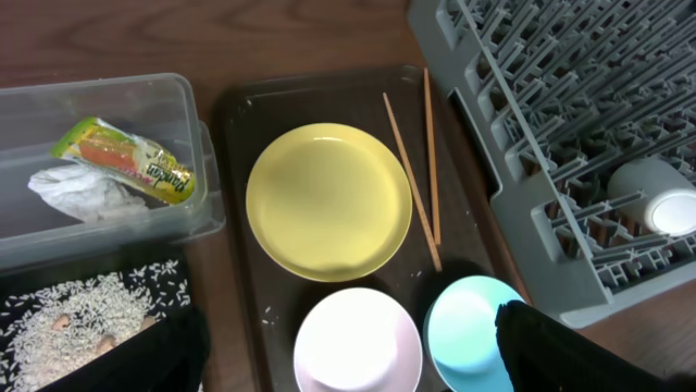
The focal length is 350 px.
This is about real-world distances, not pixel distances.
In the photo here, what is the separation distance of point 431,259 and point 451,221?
0.179 ft

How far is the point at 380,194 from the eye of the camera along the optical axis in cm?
41.8

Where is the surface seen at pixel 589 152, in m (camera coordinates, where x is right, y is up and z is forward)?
(0.302, 0.055, 0.442)

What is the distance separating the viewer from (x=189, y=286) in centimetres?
35.3

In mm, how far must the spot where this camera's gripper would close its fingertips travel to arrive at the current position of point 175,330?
42

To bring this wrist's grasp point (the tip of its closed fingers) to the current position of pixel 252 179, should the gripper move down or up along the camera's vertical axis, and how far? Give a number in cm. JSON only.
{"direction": "up", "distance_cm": 5.3}

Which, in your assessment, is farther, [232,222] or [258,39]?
[258,39]

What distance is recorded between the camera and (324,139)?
426mm

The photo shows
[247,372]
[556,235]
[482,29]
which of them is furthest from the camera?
[482,29]

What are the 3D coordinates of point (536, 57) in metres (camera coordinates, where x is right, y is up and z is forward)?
(0.226, 0.169, 0.425)

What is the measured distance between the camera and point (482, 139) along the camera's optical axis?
0.429 m

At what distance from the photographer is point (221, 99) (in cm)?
42.6

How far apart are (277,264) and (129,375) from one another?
317 mm

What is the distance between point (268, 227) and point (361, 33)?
1.007 feet

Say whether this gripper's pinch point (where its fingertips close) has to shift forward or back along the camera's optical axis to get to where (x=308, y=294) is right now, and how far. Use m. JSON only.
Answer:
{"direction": "forward", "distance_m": 0.276}

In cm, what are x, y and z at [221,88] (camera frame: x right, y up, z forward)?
(-15.8, 13.2, 43.1)

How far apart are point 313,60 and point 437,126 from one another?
0.186 m

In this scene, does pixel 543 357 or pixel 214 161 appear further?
pixel 214 161

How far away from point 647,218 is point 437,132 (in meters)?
0.247

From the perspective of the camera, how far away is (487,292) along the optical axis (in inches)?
14.82

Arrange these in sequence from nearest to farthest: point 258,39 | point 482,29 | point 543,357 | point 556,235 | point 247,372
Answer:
point 543,357 → point 247,372 → point 556,235 → point 482,29 → point 258,39

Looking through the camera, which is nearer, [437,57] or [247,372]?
[247,372]

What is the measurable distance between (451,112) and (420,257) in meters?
0.197

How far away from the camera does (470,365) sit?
0.373 meters

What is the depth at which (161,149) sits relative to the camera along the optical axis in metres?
0.368

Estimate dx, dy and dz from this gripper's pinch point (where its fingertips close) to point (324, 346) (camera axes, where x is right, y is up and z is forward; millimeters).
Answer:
(-24, -114, 252)

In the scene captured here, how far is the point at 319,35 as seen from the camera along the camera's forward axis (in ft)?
1.594
